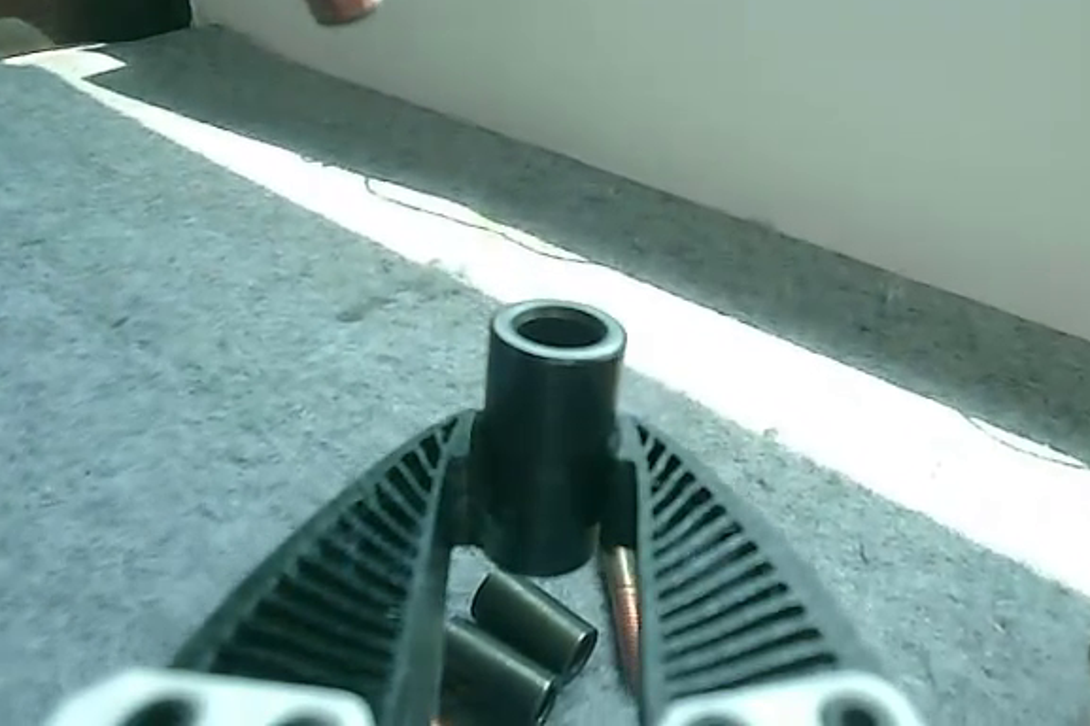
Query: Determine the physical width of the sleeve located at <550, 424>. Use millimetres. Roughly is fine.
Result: 18 mm.
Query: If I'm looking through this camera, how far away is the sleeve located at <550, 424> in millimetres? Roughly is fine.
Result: 114 mm.
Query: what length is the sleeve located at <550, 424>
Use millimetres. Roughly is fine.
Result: 39 mm.
